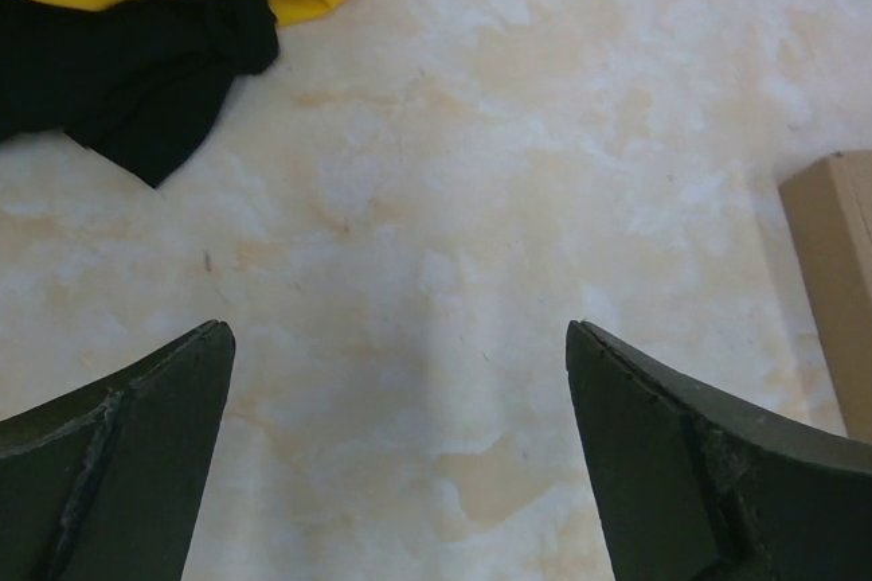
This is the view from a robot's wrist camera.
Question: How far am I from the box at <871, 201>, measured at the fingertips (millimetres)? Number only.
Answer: 189

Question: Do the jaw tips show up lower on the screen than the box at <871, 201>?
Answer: yes

